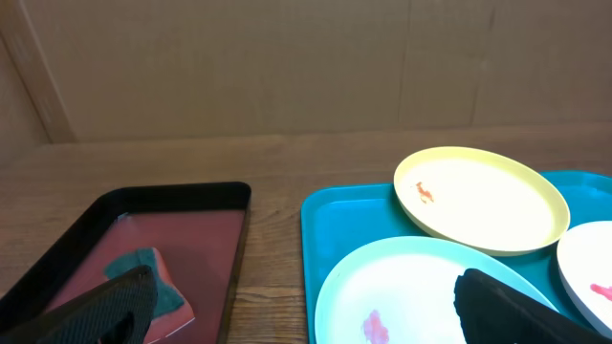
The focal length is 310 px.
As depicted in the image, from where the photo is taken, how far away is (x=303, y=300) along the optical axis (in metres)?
0.284

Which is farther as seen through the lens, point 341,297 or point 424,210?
point 424,210

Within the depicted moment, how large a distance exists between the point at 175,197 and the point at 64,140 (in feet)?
1.455

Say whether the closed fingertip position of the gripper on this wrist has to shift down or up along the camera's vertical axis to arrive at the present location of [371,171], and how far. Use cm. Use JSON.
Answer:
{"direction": "up", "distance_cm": 3.6}

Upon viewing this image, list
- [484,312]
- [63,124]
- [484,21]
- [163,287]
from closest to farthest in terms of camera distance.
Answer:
[484,312] < [163,287] < [484,21] < [63,124]

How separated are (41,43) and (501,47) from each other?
2.730 feet

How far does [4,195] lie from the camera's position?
0.474 m

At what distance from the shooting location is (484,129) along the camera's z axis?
603 millimetres

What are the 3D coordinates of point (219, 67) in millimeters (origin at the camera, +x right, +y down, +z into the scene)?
(-164, -197, 576)

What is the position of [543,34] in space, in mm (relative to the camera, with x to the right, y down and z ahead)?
(417, -244, 542)

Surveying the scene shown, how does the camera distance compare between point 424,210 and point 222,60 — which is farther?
point 222,60

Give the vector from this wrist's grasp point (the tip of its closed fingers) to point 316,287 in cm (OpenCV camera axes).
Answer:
(1.0, 7.4, 19.8)

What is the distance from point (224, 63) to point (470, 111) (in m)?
0.485

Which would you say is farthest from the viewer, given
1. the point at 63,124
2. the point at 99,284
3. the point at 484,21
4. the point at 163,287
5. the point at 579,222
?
the point at 63,124

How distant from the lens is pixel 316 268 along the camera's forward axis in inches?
12.32

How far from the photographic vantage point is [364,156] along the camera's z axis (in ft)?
1.741

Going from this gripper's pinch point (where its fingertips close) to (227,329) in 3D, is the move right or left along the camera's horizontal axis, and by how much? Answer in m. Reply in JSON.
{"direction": "left", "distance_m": 0.066}

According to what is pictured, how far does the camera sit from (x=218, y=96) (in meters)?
0.603

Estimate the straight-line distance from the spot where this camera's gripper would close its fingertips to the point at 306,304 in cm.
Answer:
19.3

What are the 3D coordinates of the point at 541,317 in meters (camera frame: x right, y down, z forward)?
(0.049, 0.030, 0.064)

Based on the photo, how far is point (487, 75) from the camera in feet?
1.890

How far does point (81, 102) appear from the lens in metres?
0.611

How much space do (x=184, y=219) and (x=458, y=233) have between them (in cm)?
32.7

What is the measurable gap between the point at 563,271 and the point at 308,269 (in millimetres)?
232

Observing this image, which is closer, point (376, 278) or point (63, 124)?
point (376, 278)

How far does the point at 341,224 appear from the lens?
372 mm

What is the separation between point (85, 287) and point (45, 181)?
1.033 ft
